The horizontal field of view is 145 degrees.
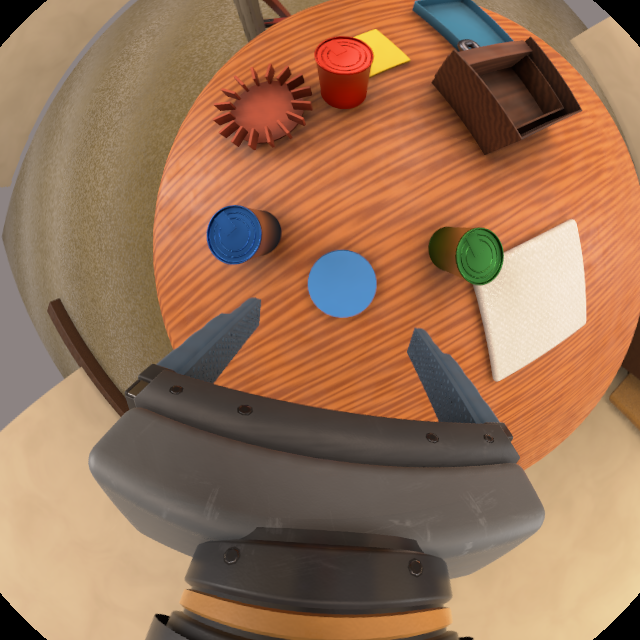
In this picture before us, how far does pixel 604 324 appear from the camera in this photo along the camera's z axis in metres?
0.305

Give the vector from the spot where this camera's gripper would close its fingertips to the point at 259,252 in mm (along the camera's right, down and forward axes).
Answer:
(-78, -77, 51)

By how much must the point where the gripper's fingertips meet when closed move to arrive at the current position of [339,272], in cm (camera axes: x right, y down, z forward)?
(1.1, -6.6, 11.0)

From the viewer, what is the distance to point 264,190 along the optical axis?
298 mm

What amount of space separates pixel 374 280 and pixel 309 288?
0.085 m

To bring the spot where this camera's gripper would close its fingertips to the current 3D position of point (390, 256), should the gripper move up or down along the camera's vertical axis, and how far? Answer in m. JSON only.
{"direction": "up", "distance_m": 0.088}

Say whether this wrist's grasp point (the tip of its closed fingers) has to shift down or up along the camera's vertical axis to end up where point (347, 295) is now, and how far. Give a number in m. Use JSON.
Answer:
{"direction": "up", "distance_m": 0.037}

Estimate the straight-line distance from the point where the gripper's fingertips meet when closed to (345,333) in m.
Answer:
0.153

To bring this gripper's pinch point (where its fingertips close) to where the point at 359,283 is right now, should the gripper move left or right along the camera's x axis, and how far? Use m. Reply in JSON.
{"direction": "right", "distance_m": 0.037}

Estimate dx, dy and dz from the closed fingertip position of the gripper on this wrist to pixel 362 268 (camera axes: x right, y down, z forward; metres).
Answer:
(0.040, -0.071, 0.106)

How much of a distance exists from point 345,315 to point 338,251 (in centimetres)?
8.5

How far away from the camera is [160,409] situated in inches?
2.37

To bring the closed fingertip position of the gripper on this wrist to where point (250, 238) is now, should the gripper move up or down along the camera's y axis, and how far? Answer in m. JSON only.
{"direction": "up", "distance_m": 0.087}

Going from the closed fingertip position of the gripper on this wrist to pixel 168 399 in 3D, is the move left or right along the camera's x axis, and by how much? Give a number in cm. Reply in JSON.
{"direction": "left", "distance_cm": 6.0}

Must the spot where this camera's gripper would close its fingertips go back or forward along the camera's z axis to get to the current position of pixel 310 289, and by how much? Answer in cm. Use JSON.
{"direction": "forward", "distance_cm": 12.1}

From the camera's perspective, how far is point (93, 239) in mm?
1114

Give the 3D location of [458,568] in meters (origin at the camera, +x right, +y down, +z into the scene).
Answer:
(0.041, 0.073, 0.040)

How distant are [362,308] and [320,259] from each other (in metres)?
0.085

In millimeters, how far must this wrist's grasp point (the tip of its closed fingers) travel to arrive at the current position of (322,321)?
147

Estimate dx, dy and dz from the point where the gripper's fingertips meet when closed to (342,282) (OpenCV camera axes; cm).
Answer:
(1.5, -5.4, 11.5)
